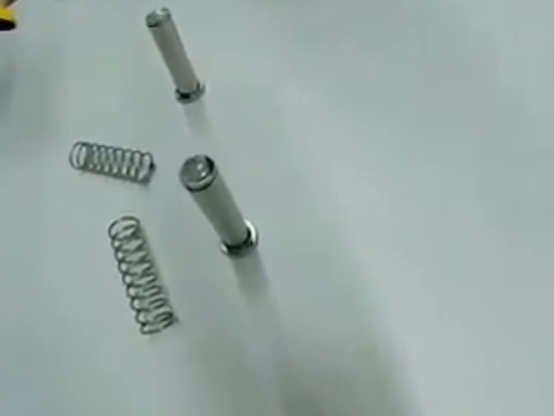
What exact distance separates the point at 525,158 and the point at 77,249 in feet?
0.773

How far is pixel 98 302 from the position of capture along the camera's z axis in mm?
165

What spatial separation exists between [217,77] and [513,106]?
17.0cm

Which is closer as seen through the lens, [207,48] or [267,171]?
[267,171]

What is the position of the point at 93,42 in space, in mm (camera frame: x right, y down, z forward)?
(-145, -137, 261)

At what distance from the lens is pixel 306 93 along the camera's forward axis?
201mm

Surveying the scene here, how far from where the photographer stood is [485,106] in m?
0.188

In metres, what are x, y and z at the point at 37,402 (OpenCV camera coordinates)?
(-0.124, 0.087, 0.147)

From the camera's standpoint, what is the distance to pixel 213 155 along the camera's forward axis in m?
0.191

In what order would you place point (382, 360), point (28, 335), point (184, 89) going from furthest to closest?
point (184, 89), point (28, 335), point (382, 360)

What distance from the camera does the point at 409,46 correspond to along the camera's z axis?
0.699ft

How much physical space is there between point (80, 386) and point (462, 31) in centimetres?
30.0

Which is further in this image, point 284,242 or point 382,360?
point 284,242

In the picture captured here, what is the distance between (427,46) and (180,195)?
6.66 inches

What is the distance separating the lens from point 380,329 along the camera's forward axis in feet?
0.470

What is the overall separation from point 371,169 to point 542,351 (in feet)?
0.374

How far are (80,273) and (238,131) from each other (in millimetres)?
106

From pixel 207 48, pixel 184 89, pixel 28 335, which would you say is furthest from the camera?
pixel 207 48

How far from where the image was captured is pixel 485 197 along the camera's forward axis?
0.163 meters

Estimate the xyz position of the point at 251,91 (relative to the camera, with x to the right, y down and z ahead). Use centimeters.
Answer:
(-1.5, -6.5, 20.7)

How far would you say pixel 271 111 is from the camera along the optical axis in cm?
19.8

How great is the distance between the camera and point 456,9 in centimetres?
23.0

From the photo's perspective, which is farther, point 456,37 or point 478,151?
point 456,37
